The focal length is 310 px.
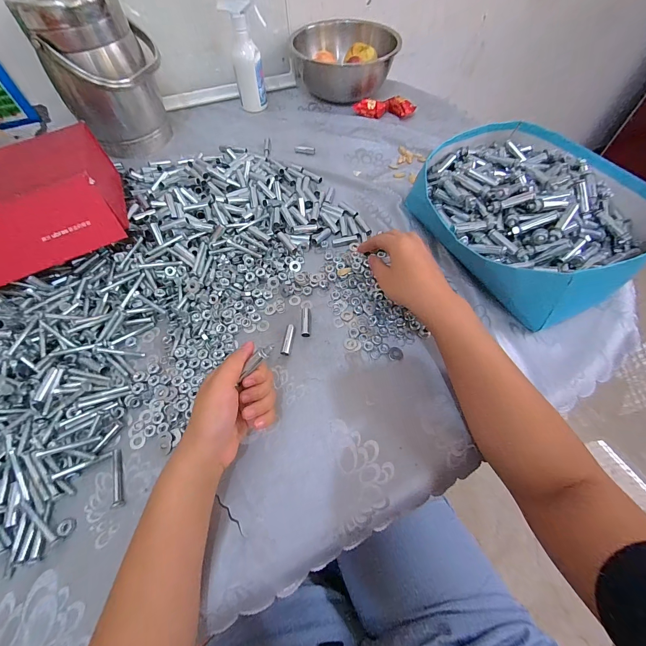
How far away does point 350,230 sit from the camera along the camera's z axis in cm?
47.7

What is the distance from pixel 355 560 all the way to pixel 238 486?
26.7cm

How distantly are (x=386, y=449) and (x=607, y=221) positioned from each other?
406mm

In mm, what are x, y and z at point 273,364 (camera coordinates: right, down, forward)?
(-60, 51, 373)

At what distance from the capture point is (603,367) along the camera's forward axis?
365 millimetres

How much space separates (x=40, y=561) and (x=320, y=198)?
21.55 inches

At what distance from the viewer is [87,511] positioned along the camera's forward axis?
29.7cm

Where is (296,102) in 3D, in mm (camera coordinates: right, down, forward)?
(-60, -501, 694)

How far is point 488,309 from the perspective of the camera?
392 mm

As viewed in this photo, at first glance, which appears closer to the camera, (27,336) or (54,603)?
(54,603)

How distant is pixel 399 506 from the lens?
0.30m

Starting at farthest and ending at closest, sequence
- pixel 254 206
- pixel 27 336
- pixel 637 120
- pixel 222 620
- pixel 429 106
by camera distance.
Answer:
pixel 637 120 > pixel 429 106 > pixel 254 206 > pixel 27 336 > pixel 222 620

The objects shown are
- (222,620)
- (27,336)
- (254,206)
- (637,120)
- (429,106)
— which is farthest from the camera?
(637,120)

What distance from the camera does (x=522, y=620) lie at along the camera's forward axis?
0.37 meters

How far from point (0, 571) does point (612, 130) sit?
243.4 centimetres

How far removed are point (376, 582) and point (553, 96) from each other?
6.465 ft

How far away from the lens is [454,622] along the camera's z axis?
0.36m

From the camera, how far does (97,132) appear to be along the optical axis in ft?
1.85

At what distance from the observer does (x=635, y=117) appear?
4.654ft

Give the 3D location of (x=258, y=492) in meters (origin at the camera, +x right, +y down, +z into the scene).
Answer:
(-0.064, 0.167, 0.302)

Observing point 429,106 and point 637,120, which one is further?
point 637,120

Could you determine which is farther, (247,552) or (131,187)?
(131,187)
